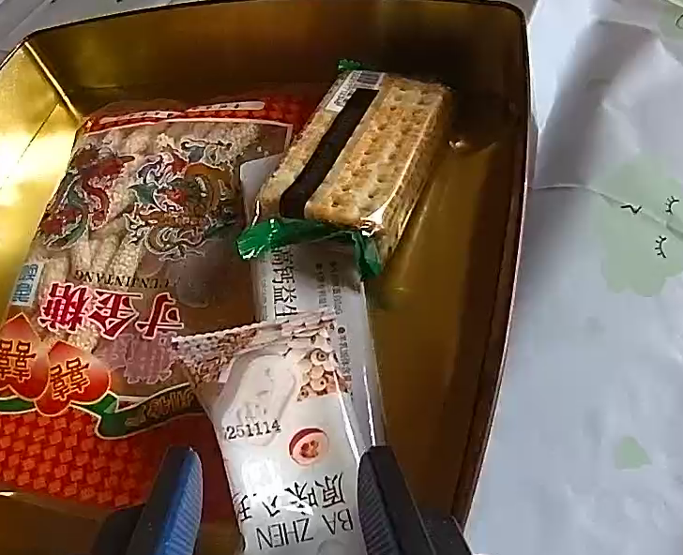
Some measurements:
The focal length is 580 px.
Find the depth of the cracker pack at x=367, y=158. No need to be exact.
21 centimetres
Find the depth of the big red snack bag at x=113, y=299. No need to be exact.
22 centimetres
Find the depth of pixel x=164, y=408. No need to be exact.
19 centimetres
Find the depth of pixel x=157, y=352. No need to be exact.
21 centimetres
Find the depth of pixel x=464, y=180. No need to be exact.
23 centimetres
